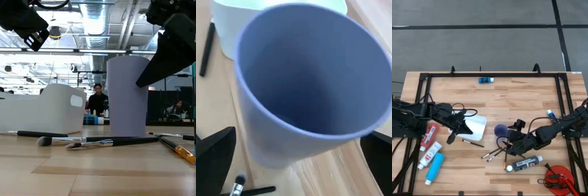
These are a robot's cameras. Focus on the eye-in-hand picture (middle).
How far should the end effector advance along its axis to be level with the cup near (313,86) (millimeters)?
37
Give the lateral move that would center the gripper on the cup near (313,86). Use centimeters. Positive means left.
-1.3
